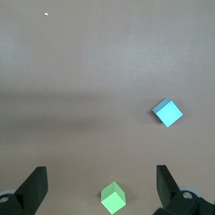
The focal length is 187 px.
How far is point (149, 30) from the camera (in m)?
0.581
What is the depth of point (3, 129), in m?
0.618
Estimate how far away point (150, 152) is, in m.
0.640
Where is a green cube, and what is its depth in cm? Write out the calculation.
Location: (113, 197)
Endpoints: (103, 205), (122, 190)
Size in pixels = √((122 - 103)² + (205 - 190)²) = 24 px
True size ≈ 8.1 cm
Depth = focal length × true size / size in pixels = 187 × 8.1 / 24 = 63.1 cm
